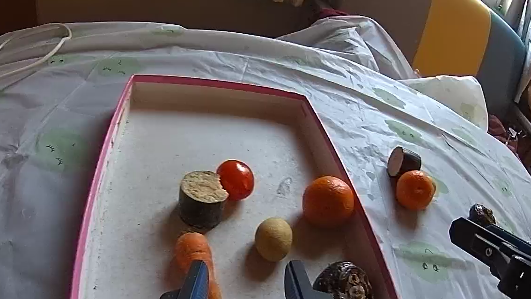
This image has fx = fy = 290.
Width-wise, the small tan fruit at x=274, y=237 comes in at 2.4 centimeters.
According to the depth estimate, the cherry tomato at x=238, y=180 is 20.5 centimeters from the camera.
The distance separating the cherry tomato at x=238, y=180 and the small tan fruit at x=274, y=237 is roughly 5.1 centimeters.
